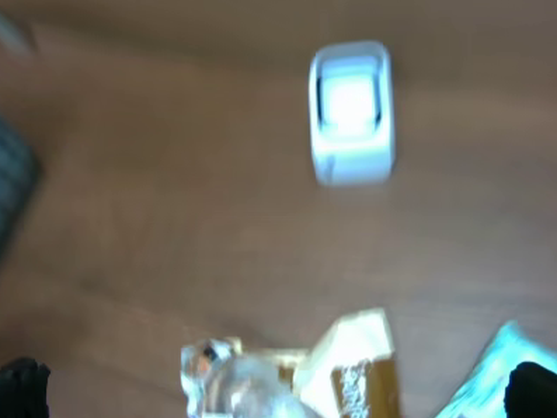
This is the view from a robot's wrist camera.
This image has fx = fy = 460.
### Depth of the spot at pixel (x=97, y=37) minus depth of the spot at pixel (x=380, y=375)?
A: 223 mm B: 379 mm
B

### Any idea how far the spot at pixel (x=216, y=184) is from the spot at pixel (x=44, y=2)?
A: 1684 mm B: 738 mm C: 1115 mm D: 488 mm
D

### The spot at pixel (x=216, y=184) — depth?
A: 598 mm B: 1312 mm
A

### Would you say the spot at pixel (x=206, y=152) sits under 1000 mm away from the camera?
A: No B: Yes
B

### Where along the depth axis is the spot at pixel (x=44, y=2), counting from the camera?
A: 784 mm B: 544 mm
A

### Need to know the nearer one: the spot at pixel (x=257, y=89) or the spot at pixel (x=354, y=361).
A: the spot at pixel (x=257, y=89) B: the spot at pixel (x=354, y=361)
B

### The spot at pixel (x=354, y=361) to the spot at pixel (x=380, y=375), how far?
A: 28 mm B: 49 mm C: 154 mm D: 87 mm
A

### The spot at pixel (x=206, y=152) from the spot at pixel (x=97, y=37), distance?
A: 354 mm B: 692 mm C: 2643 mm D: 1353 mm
A

